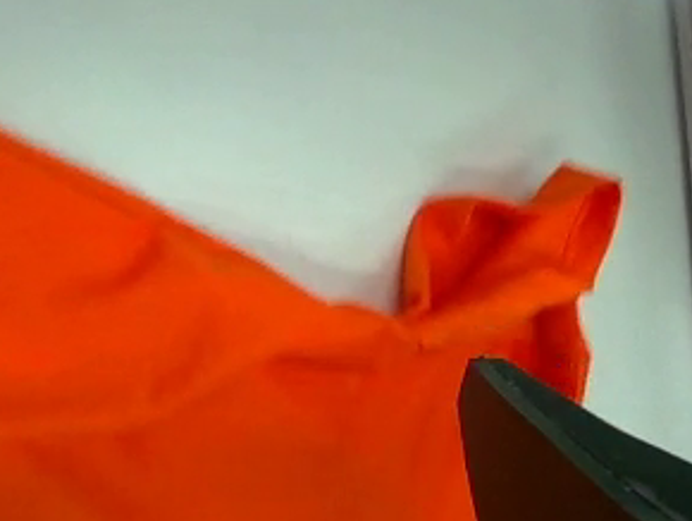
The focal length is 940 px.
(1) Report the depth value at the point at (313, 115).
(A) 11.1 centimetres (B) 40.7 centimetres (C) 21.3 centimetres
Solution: B
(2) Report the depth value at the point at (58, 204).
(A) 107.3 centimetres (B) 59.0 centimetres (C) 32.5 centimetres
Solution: C
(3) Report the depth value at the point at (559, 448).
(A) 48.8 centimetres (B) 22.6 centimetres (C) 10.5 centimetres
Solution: C
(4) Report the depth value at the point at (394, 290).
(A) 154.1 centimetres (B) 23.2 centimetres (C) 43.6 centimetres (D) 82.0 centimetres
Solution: C
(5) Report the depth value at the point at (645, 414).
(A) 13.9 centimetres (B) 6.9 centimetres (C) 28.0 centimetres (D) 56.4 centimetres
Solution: D
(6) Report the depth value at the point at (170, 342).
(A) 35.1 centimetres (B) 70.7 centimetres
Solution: A
